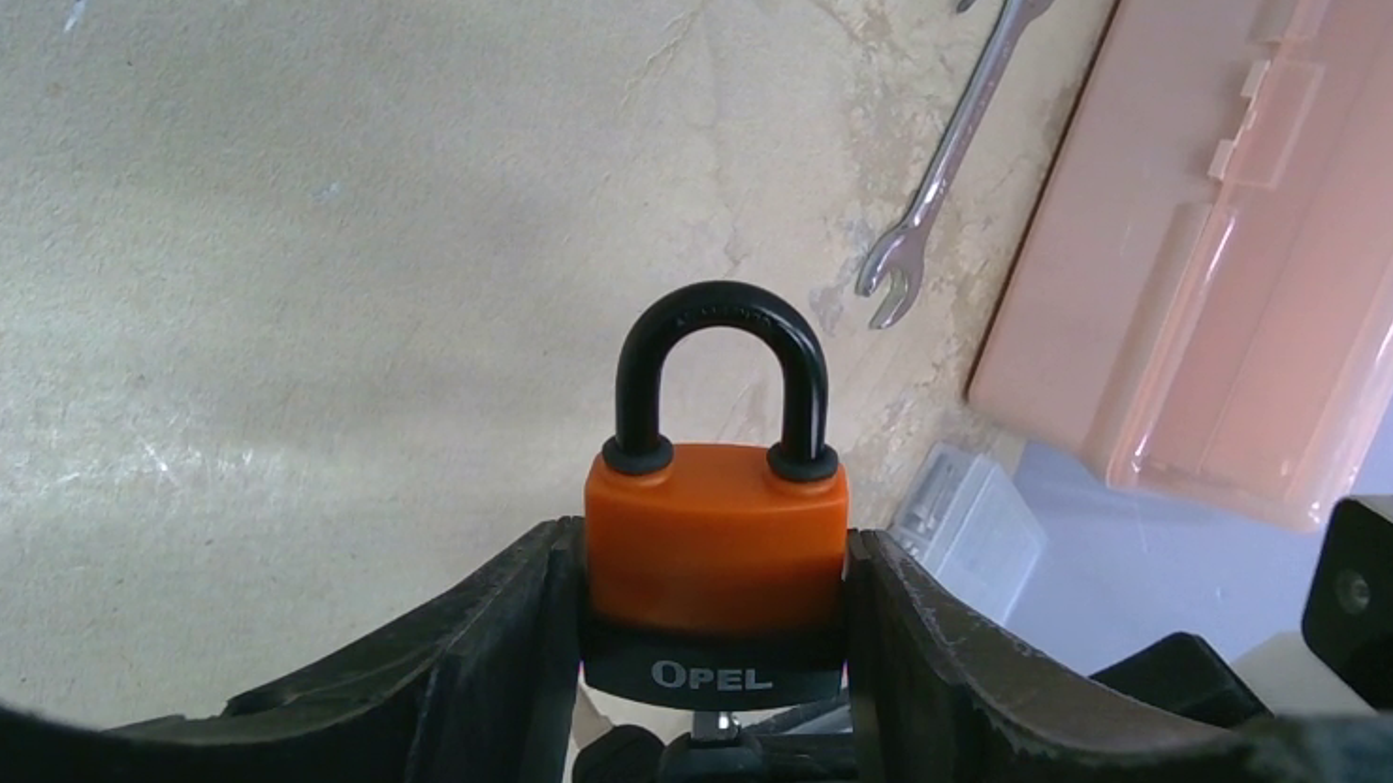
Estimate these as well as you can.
Q: How wide does the padlock measure? Tell me briefly.
A: The padlock measures 0.040 m across.
Q: Which is the closer of the two, the padlock or the wrench at (895, 260)? Use a full sentence.
A: Between the padlock and the wrench at (895, 260), the one more in the foreground is the padlock.
Q: Figure out the length of the padlock. Tell me briefly.
A: Tip to tip, the padlock measures about 0.068 m.
